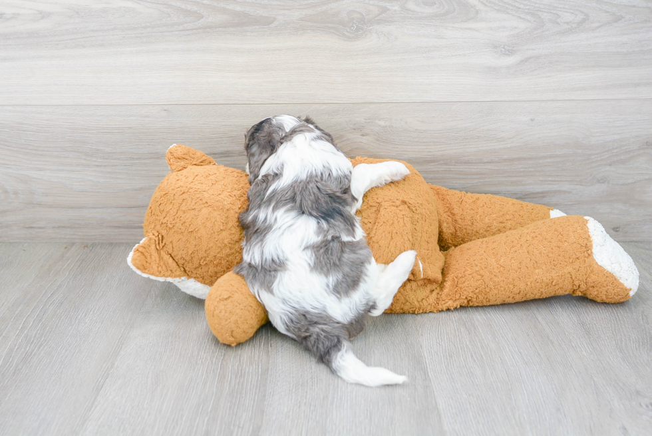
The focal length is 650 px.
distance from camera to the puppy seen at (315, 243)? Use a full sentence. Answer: Measured from the camera, the puppy seen at (315, 243) is 756 millimeters away.
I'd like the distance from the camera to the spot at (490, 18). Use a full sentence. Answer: From the lens, the spot at (490, 18) is about 897 millimeters away.
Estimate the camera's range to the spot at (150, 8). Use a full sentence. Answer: From the viewpoint of this photo, the spot at (150, 8) is 899 millimeters away.
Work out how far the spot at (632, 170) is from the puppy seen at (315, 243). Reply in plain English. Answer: Straight-line distance, the spot at (632, 170) to the puppy seen at (315, 243): 531 millimeters.
